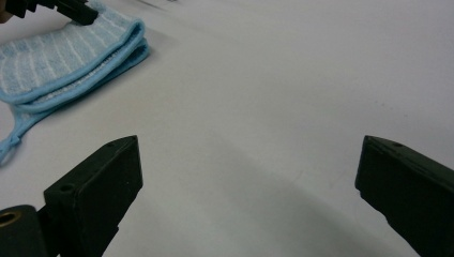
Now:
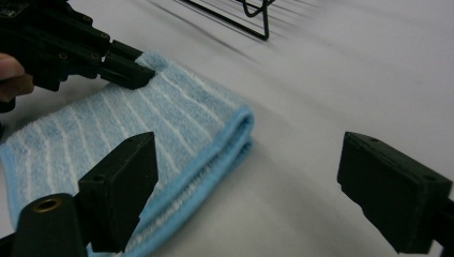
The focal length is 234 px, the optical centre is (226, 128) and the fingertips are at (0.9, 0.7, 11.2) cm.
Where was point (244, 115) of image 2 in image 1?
[135, 23]
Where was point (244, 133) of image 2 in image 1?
[137, 36]
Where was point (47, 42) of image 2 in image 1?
out of view
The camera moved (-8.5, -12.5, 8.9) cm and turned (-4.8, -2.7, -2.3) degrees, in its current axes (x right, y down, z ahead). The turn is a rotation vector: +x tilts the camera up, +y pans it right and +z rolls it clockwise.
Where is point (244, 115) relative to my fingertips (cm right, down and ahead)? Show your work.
Match in image 1: (135, 23)
Lens distortion: small
With the camera's turn undone = (135, 23) rotated by (4.8, 2.7, 2.3) degrees = (149, -3)
Disparity in y = -3 - 115 = -118 px
Pixels from centre = -3 - 128 = -131 px
Depth = (focal length · move down - pixels from centre · move ahead) / disparity = (234 · (-12.5) - (-131) · 8.9) / (-118) = (-2925 - (-1165.9)) / (-118) = -1759.1 / (-118) = 14.9 cm
Right of the camera = (x - centre x) · depth / focal length = (244 - 226) · 14.9 / 234 = 1.1 cm
Down from the camera = (y - centre y) · depth / focal length = (115 - 128) · 14.9 / 234 = -0.8 cm
From the fingertips = (right, down, depth) - fingertips = (1.1, -0.8, 14.9) - (0.9, 0.7, 11.2) = (0.2, -1.5, 3.7) cm
Is that point where the fingertips would close? no
